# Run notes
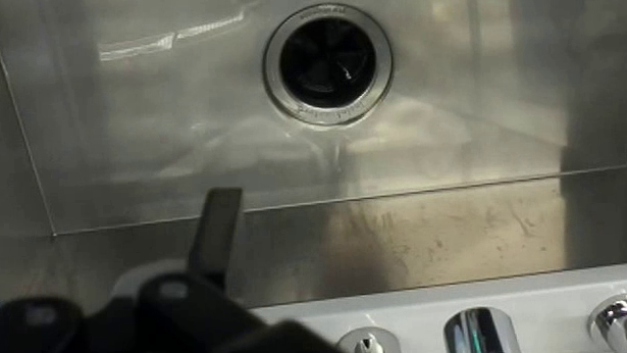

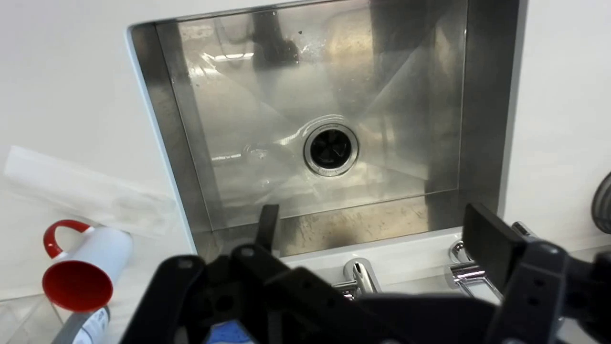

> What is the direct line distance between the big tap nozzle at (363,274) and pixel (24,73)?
23.3 inches
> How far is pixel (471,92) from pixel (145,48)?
23.6 inches
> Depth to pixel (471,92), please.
27.7 inches
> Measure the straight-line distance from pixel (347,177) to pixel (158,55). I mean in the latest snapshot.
17.5 inches
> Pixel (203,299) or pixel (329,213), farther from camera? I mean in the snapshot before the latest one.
Pixel (329,213)
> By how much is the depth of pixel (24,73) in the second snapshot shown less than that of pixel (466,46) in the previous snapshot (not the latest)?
8.8 inches
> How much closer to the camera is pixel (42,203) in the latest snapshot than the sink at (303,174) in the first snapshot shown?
8.1 inches
